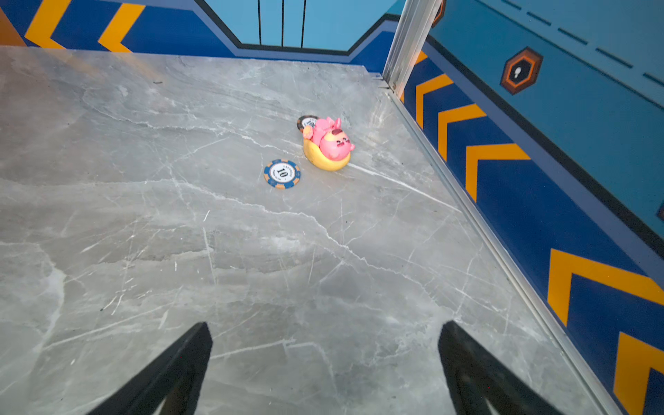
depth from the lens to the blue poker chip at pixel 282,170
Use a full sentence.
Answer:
The camera is separated from the blue poker chip at pixel 282,170 by 0.261 m.
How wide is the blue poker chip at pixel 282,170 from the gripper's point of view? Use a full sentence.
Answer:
Width-wise, the blue poker chip at pixel 282,170 comes in at 0.040 m.
